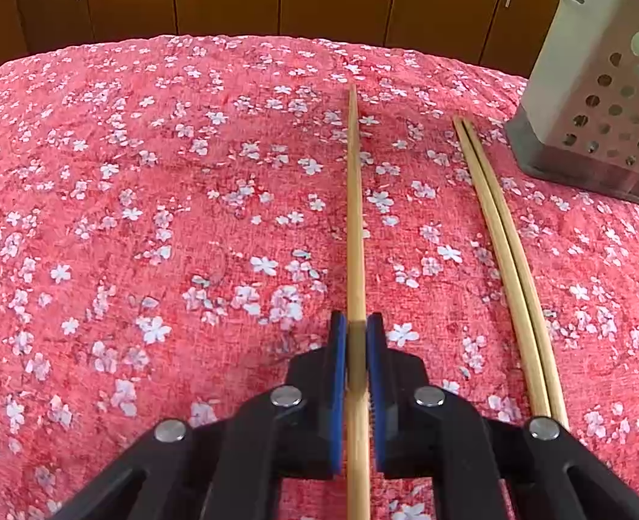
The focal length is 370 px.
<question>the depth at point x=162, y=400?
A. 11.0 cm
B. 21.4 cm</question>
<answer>A</answer>
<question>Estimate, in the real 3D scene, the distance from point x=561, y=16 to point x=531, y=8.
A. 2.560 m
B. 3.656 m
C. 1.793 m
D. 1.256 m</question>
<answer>D</answer>
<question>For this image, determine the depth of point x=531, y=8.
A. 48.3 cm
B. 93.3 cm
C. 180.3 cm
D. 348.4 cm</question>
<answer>B</answer>
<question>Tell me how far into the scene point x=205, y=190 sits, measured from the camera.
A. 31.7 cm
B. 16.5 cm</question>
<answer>B</answer>
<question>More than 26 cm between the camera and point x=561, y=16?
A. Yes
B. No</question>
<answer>B</answer>
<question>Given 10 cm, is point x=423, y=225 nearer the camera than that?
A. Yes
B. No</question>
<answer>B</answer>
